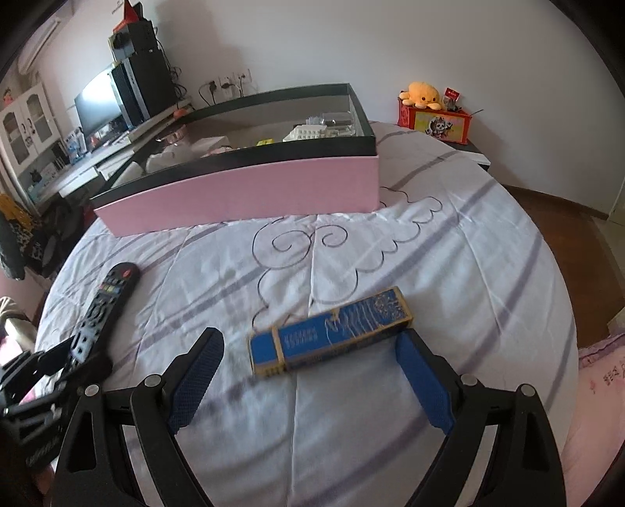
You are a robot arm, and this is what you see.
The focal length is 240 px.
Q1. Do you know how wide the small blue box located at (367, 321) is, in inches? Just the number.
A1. 0.8

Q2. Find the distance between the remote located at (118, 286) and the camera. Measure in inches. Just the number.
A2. 5.8

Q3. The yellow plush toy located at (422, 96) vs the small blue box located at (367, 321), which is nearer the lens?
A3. small blue box

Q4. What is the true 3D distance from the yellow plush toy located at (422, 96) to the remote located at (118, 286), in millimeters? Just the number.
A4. 1138

